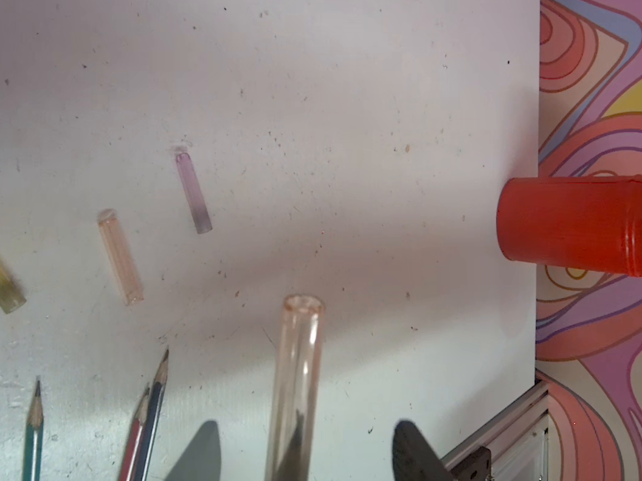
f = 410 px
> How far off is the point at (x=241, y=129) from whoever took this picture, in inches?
Roughly 10.7 inches.
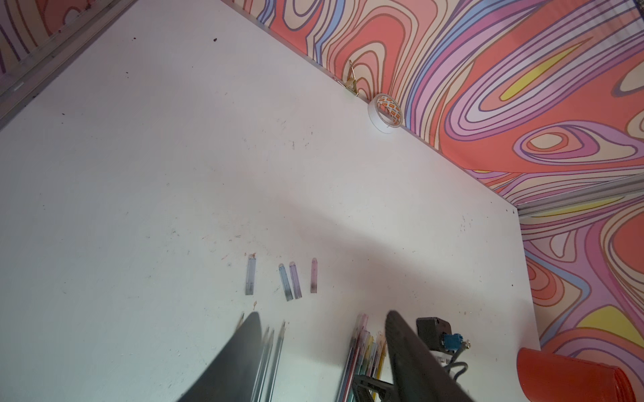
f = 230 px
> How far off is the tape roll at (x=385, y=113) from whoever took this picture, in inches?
Roughly 21.6 inches.
